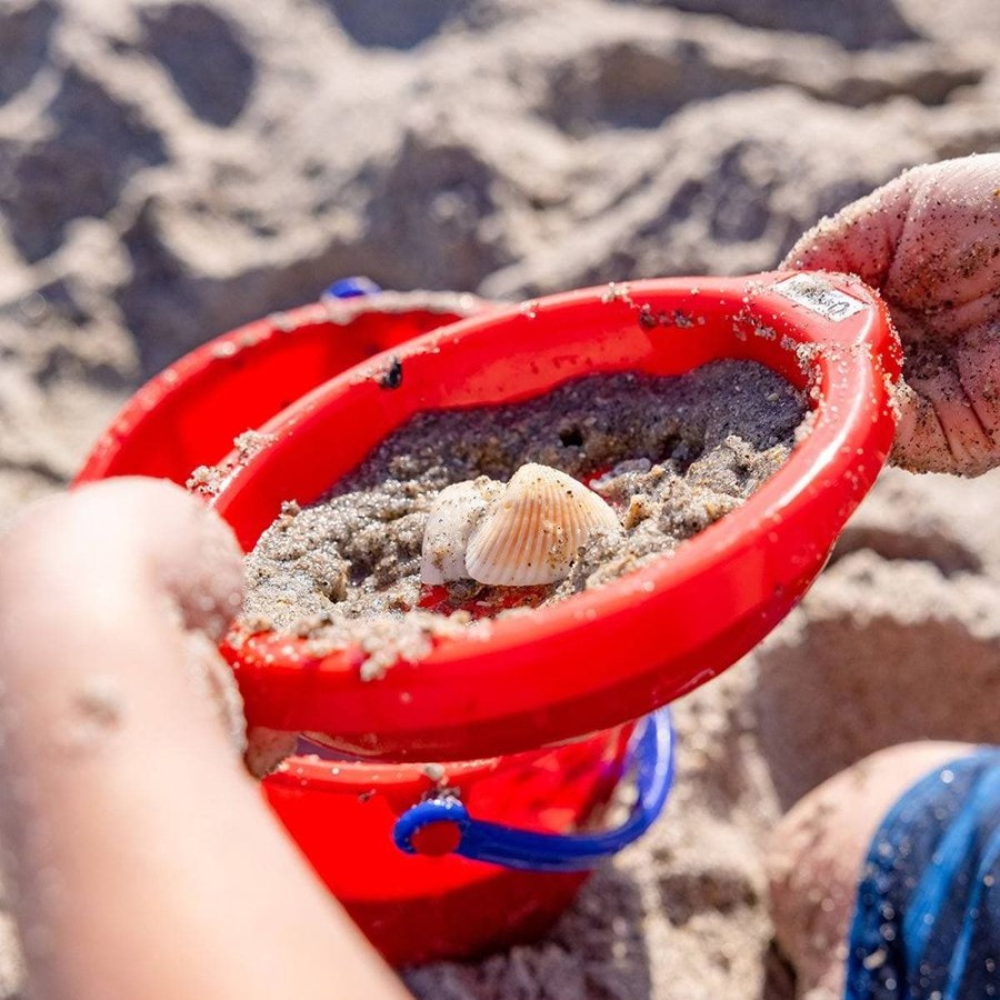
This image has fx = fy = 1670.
Q: Estimate the distance between the camera and the white ridged seashell located at (536,529). Measure in meters.
A: about 0.435m
Q: Would you mind estimating how wide the white ridged seashell located at (536,529) is? Measure in meters.
A: about 0.039m
Q: Could you tell me how long the red plastic sieve located at (629,611) is in the real world? Measure in meters.
A: about 0.171m
Q: What's the distance between the red plastic sieve located at (629,611) and the white ridged seashell located at (536,529)? Measure in meters.
A: about 0.071m
